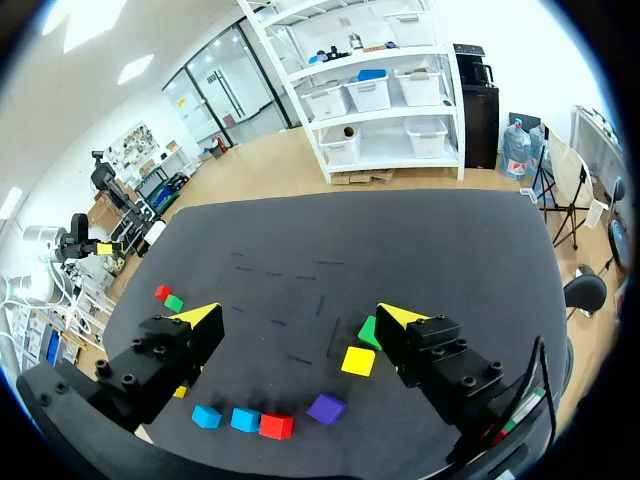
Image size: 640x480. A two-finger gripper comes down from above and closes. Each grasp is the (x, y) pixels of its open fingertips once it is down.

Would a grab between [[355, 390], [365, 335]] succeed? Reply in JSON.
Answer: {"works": false, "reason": "blocked"}

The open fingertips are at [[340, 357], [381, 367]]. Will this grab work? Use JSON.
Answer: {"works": true}

